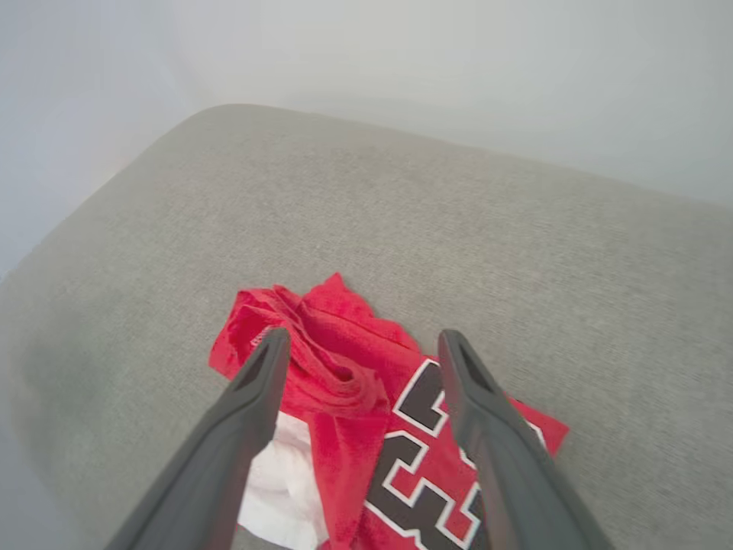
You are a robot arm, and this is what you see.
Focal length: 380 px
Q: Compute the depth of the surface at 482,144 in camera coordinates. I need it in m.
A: 0.583 meters.
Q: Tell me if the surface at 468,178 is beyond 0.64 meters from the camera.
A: No.
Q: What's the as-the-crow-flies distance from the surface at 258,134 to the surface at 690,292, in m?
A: 0.500 meters.
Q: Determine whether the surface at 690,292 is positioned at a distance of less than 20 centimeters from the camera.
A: No.
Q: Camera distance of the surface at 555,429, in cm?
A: 21.6 centimeters.
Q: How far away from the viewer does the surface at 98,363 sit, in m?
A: 0.349 meters.
